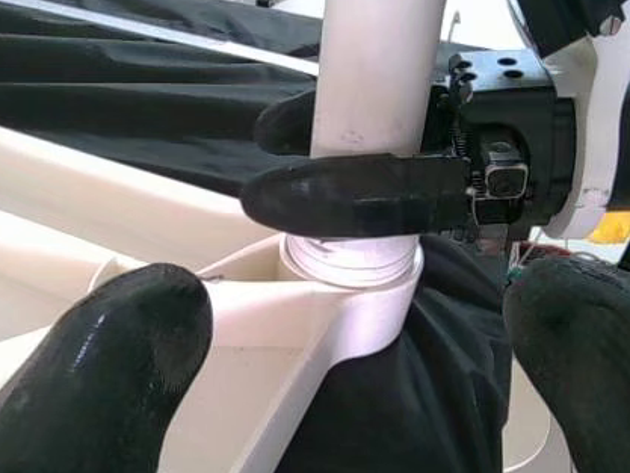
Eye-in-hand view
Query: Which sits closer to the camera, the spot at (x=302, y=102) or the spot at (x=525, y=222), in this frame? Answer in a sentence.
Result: Pretty sure it's the spot at (x=525, y=222).
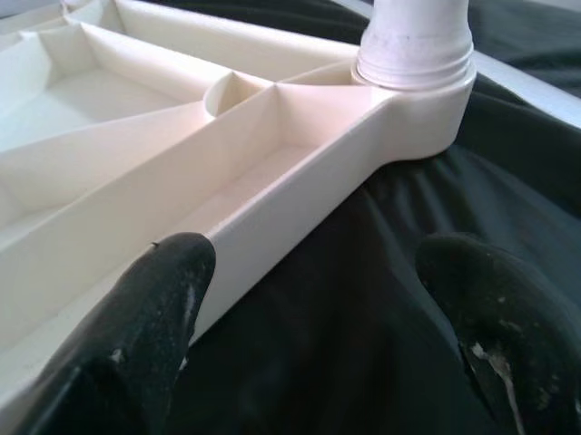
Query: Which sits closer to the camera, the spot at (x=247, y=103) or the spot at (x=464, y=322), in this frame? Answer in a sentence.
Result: Pretty sure it's the spot at (x=464, y=322).
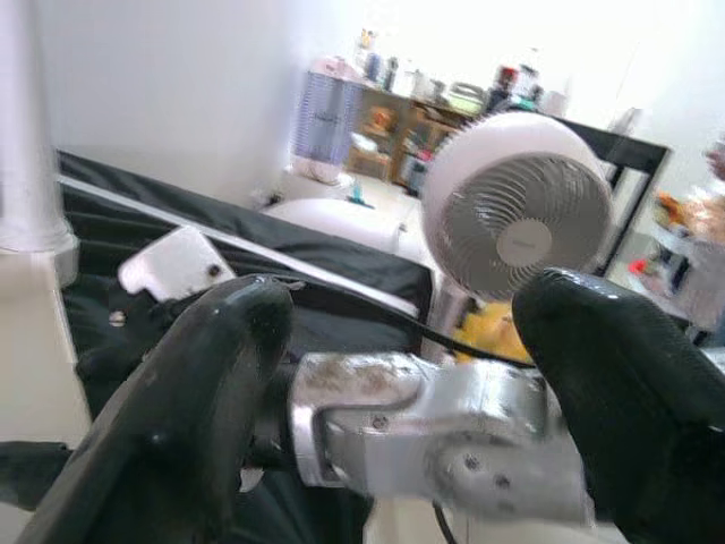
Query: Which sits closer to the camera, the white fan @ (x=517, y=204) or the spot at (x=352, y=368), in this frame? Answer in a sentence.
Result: Pretty sure it's the spot at (x=352, y=368).
